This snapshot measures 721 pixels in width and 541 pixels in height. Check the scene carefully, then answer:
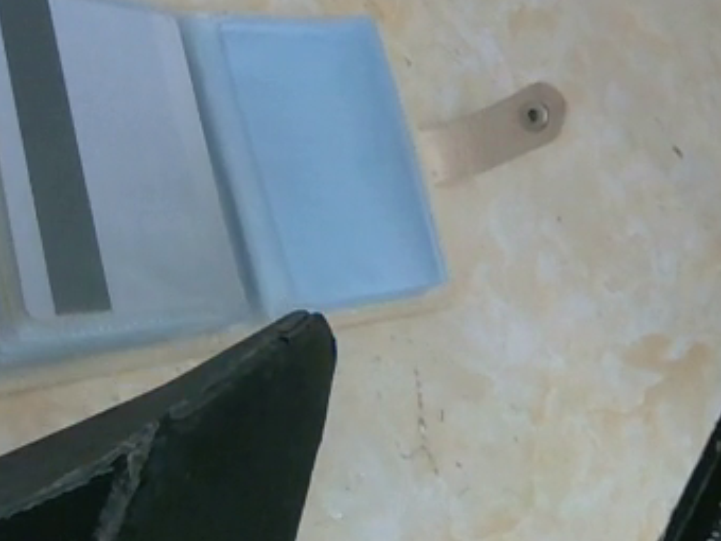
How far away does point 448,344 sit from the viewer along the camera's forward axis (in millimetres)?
303

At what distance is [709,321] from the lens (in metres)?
0.374

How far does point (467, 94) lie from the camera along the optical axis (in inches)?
13.59

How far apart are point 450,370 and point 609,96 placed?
16.2 centimetres

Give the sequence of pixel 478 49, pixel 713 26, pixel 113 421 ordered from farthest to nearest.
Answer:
pixel 713 26 > pixel 478 49 > pixel 113 421

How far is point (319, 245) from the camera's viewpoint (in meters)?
0.280

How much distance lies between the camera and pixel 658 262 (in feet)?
1.209

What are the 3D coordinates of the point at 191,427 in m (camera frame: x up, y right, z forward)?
(-0.017, -0.017, 0.106)

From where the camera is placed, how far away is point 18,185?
0.762 ft

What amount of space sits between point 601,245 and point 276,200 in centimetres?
14.0

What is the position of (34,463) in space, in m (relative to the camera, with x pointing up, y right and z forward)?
(-0.018, -0.029, 0.097)

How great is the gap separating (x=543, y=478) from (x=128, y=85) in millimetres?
174

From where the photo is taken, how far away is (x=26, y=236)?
0.752 ft

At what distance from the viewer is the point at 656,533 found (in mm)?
321

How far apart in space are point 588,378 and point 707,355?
0.235 ft

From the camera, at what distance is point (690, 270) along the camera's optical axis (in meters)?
0.379

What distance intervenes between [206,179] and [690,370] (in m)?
0.208

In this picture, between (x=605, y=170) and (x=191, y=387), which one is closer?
(x=191, y=387)

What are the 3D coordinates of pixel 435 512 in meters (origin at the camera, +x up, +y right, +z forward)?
(-0.072, 0.023, 0.281)

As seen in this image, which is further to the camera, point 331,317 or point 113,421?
point 331,317

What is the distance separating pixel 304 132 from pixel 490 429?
111 mm

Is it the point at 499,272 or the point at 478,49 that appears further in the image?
the point at 478,49

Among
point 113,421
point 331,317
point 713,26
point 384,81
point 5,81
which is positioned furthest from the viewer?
point 713,26
